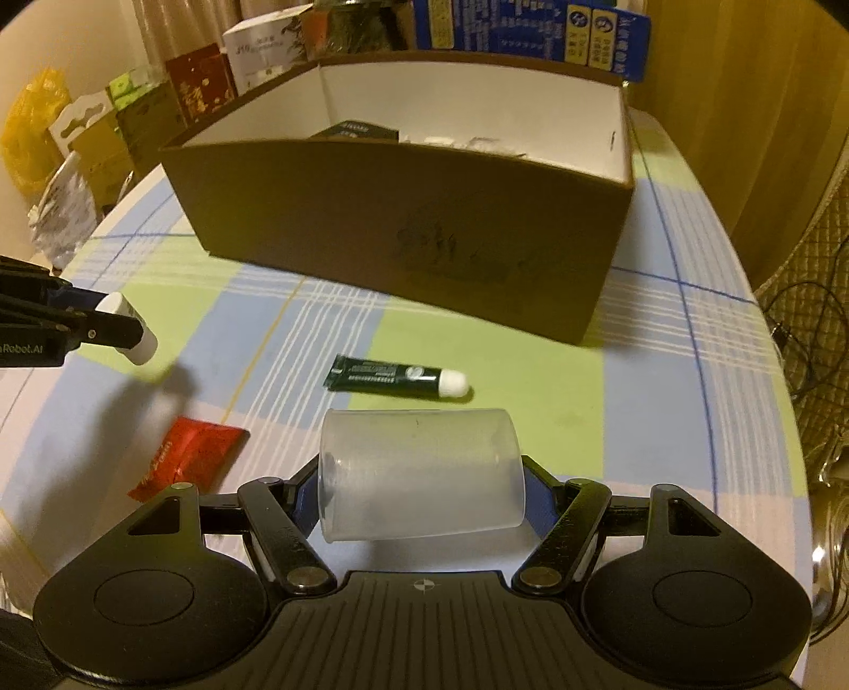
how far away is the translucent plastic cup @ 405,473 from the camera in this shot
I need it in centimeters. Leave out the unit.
12.0
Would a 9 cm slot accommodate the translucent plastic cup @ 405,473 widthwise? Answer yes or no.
yes
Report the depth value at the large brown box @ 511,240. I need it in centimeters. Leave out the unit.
19.8
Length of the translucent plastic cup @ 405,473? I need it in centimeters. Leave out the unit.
6.4
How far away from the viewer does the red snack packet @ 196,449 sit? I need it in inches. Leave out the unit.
7.8
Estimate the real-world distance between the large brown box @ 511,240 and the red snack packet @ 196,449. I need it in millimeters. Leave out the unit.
209
